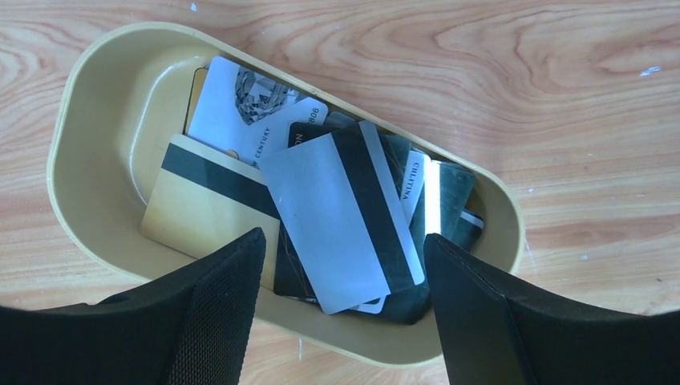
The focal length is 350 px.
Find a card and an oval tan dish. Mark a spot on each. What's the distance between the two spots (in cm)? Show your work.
Card: pixel (336, 200), depth ~ 15.9 cm
Oval tan dish: pixel (128, 84), depth ~ 15.7 cm
Difference in the image plane ~ 10.9 cm
Depth difference = 15.9 - 15.7 = 0.2 cm
Distance = sqrt(difference in the image plane**2 + depth difference**2) = sqrt(10.9**2 + 0.2**2) = 10.9 cm
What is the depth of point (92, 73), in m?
0.126
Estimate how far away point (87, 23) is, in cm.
15.4
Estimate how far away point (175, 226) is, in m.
0.167
